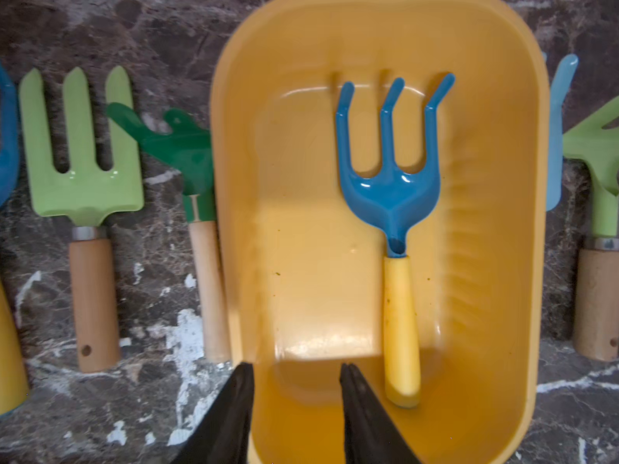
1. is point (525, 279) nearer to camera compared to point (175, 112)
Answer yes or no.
yes
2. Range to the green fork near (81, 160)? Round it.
The camera is 6 inches from the green fork near (81, 160).
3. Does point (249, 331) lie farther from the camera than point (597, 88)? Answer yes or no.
no
